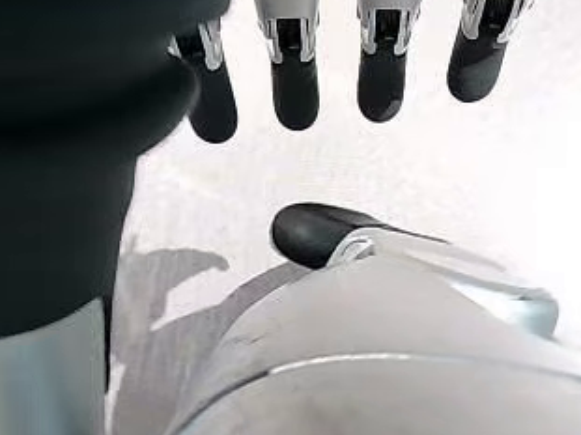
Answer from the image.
**At what distance from the camera does the spot at (x=443, y=114) appear? Answer in a sentence.**
The spot at (x=443, y=114) is at a depth of 22.3 inches.

**For this image, determine the depth of the spot at (x=426, y=43). Answer in a sentence.**
The spot at (x=426, y=43) is at a depth of 22.7 inches.

**Could you estimate how far the spot at (x=256, y=105) is from the camera? Answer in a sentence.**
Judging by eye, the spot at (x=256, y=105) is 24.3 inches from the camera.

